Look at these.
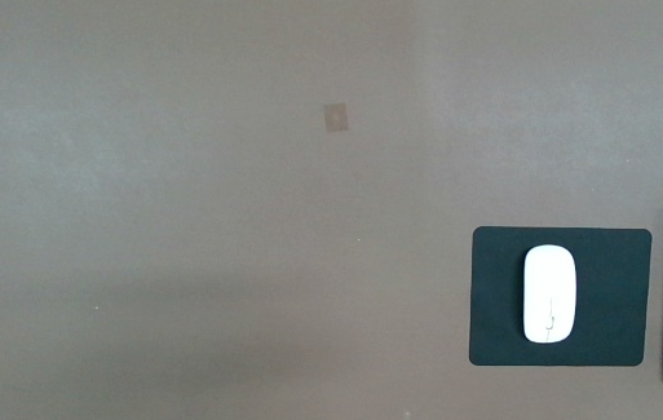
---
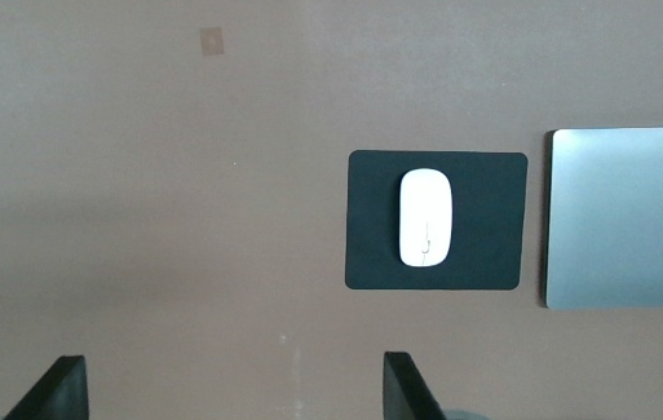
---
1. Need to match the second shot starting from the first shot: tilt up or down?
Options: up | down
down
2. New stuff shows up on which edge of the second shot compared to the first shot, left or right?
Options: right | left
right
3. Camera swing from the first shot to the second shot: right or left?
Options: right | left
right
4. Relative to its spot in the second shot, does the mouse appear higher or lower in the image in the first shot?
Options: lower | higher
lower
